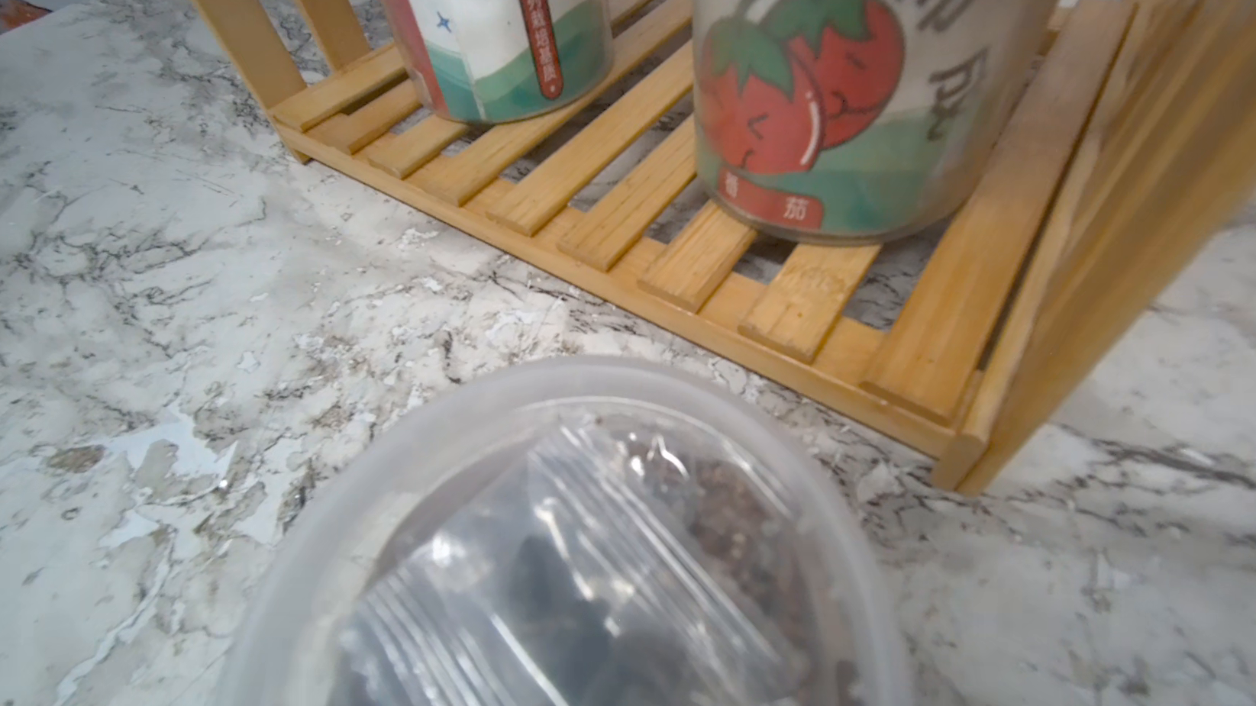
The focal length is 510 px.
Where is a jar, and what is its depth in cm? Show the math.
Pixel: (502, 24)
Endpoints: (394, 38), (611, 38)
Size in pixels = 611 - 394 = 217 px
Actual size ~ 7.8 cm
Distance from the camera = focal length * actual size / size in pixels = 510 * 7.8 / 217 = 18.3 cm
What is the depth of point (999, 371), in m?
0.113
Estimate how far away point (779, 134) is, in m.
0.123
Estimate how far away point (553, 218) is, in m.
0.164
